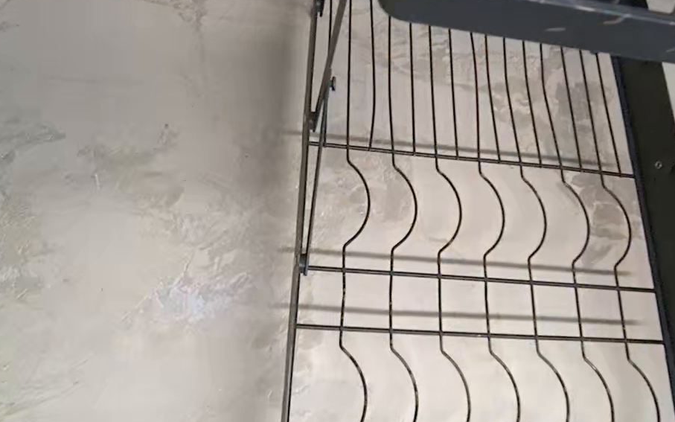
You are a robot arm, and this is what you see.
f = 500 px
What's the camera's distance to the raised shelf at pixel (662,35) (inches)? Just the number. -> 6.7
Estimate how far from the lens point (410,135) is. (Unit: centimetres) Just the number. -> 40.4
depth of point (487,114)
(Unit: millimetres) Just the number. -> 424
